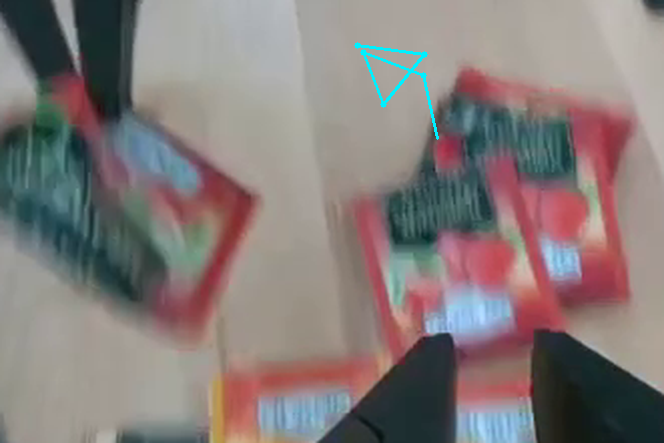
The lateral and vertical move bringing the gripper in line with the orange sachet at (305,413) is 5.3 centimeters left and 8.1 centimeters down.
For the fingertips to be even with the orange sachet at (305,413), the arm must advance 9.6 centimeters.
